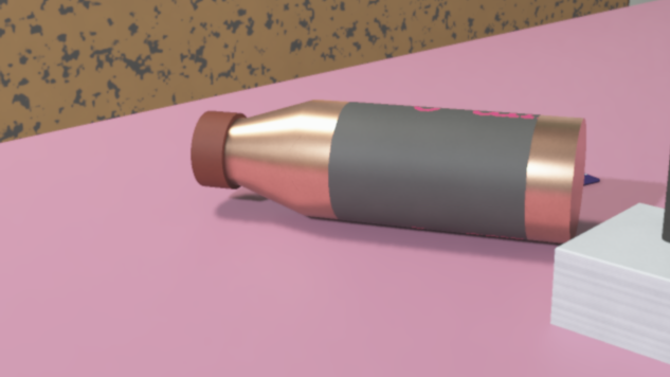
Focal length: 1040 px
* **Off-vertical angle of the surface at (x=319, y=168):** 9 deg
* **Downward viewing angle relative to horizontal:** 19 deg
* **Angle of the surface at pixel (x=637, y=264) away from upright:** 89 deg
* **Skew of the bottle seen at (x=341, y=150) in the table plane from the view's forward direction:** 71 deg
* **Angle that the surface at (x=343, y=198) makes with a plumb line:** 19 deg
